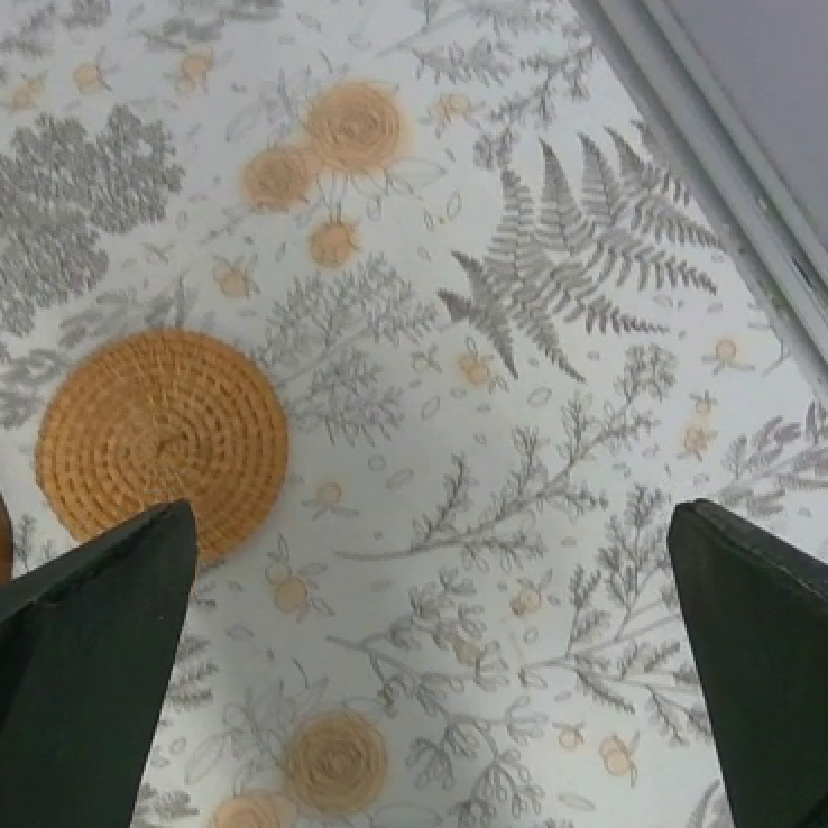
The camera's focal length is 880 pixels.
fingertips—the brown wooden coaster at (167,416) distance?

0.230 m

